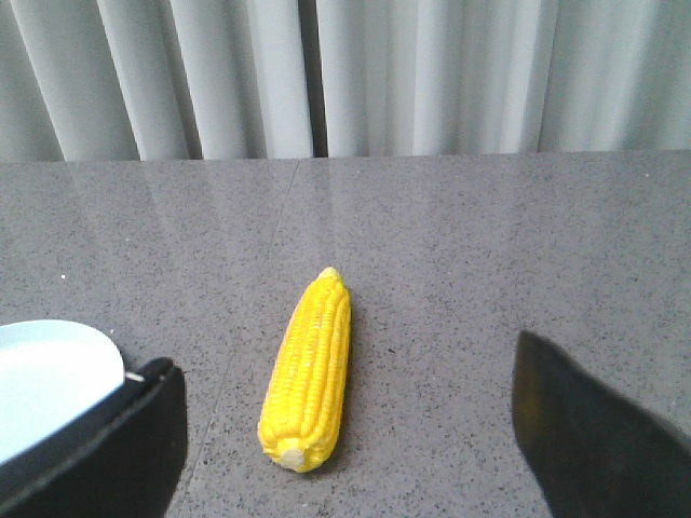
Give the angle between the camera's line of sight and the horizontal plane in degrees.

35

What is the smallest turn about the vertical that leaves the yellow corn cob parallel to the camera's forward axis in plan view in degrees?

9

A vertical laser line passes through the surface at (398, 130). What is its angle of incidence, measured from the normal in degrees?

90

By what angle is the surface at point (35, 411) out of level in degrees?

1

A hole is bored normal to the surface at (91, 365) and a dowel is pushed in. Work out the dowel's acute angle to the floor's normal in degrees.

32

